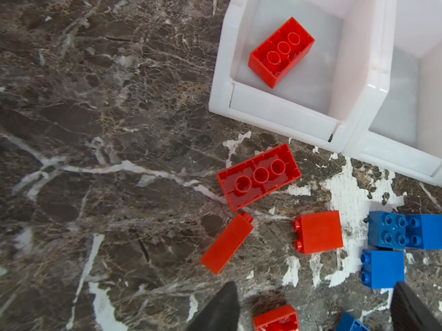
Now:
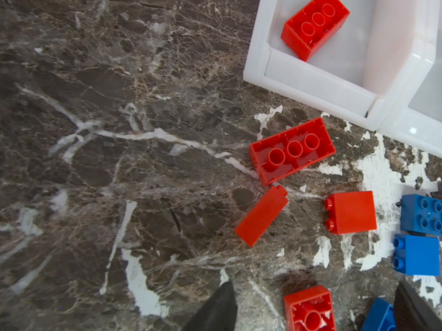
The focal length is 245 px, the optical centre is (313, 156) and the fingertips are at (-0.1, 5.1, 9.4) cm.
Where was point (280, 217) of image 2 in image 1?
[249, 241]
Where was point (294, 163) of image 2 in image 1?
[262, 188]
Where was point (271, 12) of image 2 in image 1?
[232, 48]
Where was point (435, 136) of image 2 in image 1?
[397, 156]
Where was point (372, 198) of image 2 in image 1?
[338, 217]
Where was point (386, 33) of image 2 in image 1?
[349, 59]
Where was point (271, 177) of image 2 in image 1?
[239, 203]
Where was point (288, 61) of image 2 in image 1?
[252, 93]
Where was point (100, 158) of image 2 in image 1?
[65, 194]
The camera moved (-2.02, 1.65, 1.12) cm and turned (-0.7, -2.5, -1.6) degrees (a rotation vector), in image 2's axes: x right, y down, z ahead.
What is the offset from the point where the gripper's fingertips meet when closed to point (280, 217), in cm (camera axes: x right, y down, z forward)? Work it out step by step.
Same point in image 1: (249, 241)
Lens distortion: small
With the camera's turn undone = (249, 241) rotated by (0.7, 2.5, 1.6) degrees = (258, 235)
Disparity in x = 258 - 280 = -22 px
Pixels from centre = 258 - 313 = -55 px
Depth = (focal length × move right - pixels from centre × move ahead) / disparity = (245 × (-2.02) - (-55) × 1.12) / (-22) = (-494.9 - (-61.6)) / (-22) = -433.3 / (-22) = 19.7 cm
Right of the camera ≈ -2.7 cm
Down from the camera ≈ 4.6 cm
From the fingertips = (right, down, depth) - fingertips = (-2.7, 4.6, 19.7) - (-0.1, 5.1, 9.4) = (-2.6, -0.5, 10.3) cm
If I closed now, would that point be between the fingertips? no
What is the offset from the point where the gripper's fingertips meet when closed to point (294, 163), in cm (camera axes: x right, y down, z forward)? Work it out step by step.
Same point in image 1: (262, 188)
Lens distortion: small
With the camera's turn undone = (262, 188) rotated by (0.7, 2.5, 1.6) degrees = (272, 183)
Disparity in x = 272 - 294 = -22 px
Pixels from centre = 272 - 313 = -41 px
Depth = (focal length × move right - pixels from centre × move ahead) / disparity = (245 × (-2.02) - (-41) × 1.12) / (-22) = (-494.9 - (-45.92)) / (-22) = -448.98 / (-22) = 20.4 cm
Right of the camera = (x - centre x) × depth / focal length = (294 - 313) × 20.4 / 245 = -1.6 cm
Down from the camera = (y - centre y) × depth / focal length = (163 - 156) × 20.4 / 245 = 0.6 cm
From the fingertips = (right, down, depth) - fingertips = (-1.6, 0.6, 20.4) - (-0.1, 5.1, 9.4) = (-1.5, -4.5, 11.0) cm
If I closed now, would that point be between the fingertips? no
